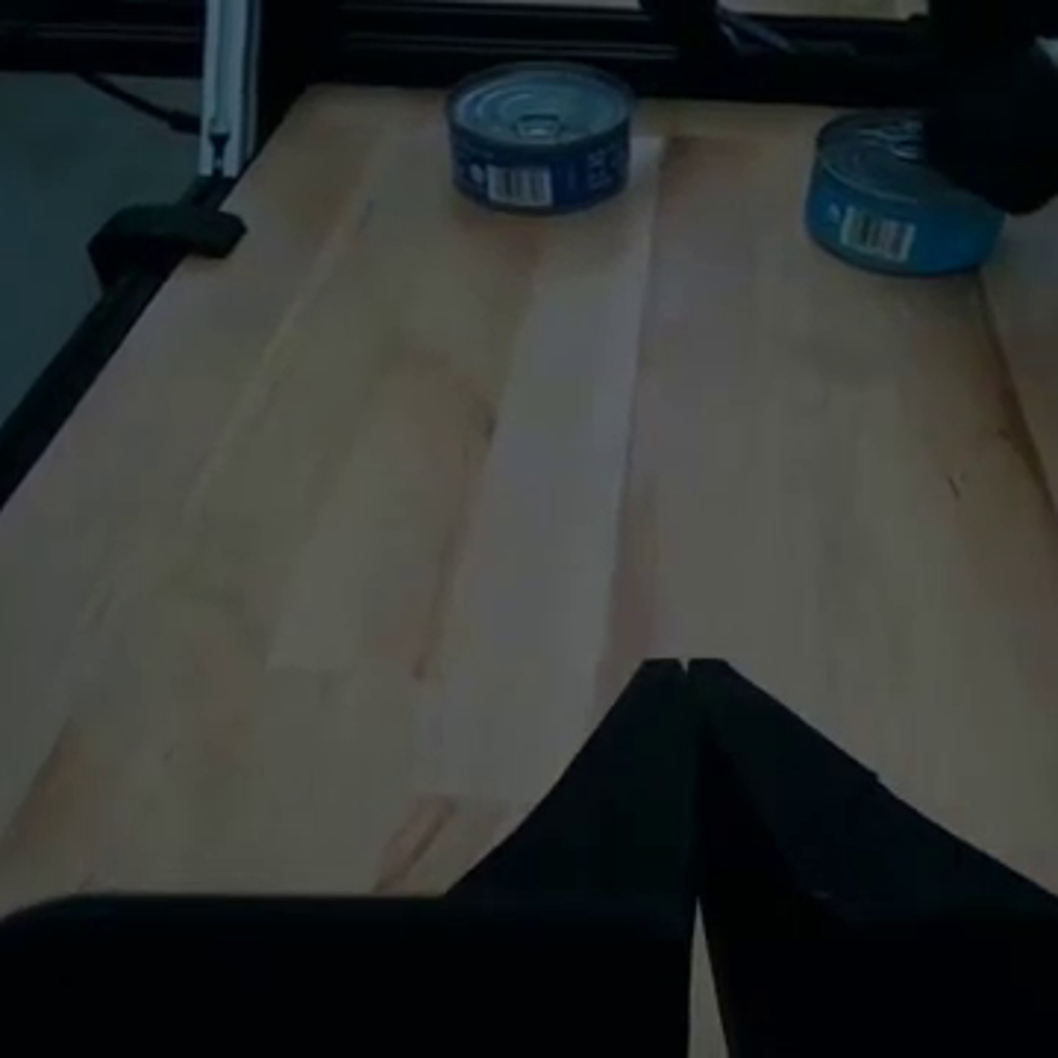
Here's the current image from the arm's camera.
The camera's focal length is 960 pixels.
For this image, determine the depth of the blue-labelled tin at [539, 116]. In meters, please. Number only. 0.425
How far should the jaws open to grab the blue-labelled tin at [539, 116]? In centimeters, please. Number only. 7.9
